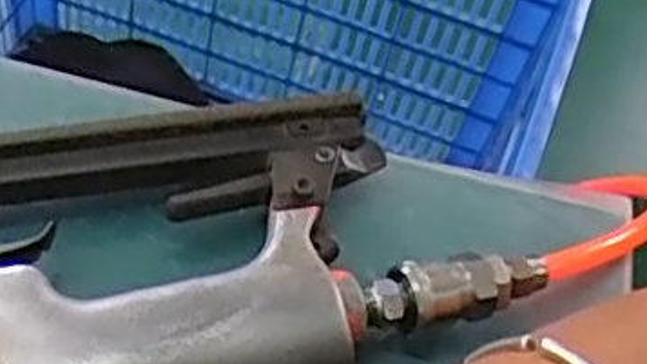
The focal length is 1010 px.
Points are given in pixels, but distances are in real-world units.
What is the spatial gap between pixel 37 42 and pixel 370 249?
3.585ft

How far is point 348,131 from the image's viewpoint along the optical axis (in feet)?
1.20

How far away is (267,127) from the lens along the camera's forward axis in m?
0.36

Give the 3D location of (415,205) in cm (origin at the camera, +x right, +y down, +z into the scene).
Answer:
(3.4, 0.9, 38.0)

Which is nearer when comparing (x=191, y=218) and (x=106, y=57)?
(x=191, y=218)

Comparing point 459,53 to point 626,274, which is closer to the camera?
point 626,274

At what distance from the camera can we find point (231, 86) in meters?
1.38

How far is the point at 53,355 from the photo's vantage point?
0.927 feet

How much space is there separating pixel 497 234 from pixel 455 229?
1.6cm

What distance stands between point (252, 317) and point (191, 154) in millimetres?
72

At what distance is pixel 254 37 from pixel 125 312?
3.378ft

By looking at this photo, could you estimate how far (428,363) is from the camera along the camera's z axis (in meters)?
0.34

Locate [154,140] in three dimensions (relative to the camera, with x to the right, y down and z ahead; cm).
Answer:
(-5.8, -1.4, 34.3)

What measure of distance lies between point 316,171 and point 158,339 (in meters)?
0.09

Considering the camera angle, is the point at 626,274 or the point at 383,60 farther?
the point at 383,60

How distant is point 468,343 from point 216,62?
105.3 cm

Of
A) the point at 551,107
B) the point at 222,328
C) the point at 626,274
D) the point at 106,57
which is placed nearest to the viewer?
the point at 222,328

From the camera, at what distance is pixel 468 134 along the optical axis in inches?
50.62

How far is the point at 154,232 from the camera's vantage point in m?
0.35

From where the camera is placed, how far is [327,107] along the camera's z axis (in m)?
0.36

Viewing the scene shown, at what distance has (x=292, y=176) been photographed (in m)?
0.34

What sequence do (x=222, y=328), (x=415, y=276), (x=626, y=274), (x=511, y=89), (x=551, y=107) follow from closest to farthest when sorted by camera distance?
(x=222, y=328)
(x=415, y=276)
(x=626, y=274)
(x=551, y=107)
(x=511, y=89)

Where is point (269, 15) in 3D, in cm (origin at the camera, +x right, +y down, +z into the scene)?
(-6.8, -20.5, 126.3)
